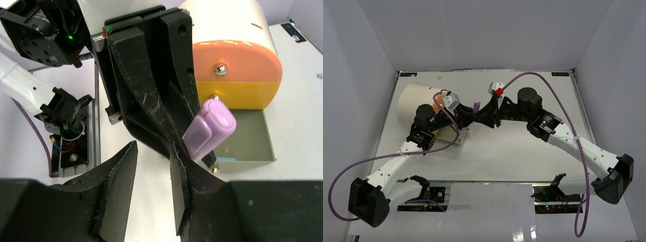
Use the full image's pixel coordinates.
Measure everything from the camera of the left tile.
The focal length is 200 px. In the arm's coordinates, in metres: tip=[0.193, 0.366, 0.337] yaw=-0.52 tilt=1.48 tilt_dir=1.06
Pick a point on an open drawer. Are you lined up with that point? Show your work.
Open drawer: pixel (255, 137)
Going straight down, the gripper lands at: (172, 216)
Offset right in the picture ≈ 0.182 m
Offset up in the picture ≈ 0.140 m
Picture right, in the arm's axes = (cos(yaw), sin(yaw)) = (cos(-0.52), sin(-0.52)) = (0.868, -0.497)
Picture up, in the arm's axes = (-sin(yaw), cos(yaw)) = (0.497, 0.868)
Move = offset right · picture right + offset up · picture up = 0.182 · (0.868, -0.497) + 0.140 · (0.497, 0.868) = (0.228, 0.031) m
Target = tip + move = (0.193, 0.366) + (0.228, 0.031) = (0.421, 0.397) m
Distance to move = √(0.228² + 0.031²) = 0.230 m
Lined up (within 0.02 m)? 0.230 ≥ 0.02, so no
